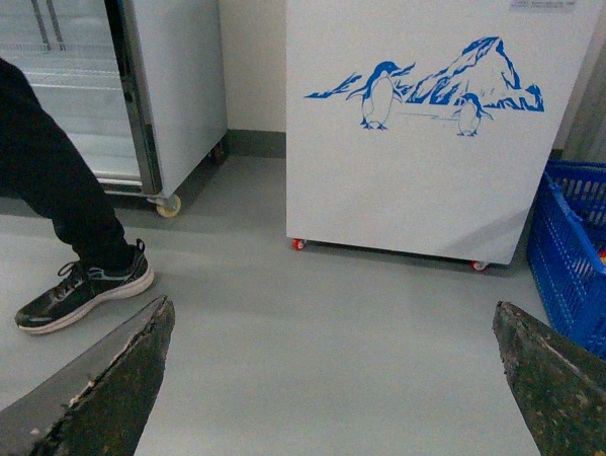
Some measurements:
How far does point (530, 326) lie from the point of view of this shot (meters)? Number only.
0.09
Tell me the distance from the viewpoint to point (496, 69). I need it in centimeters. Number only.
71
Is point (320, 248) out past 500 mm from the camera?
yes
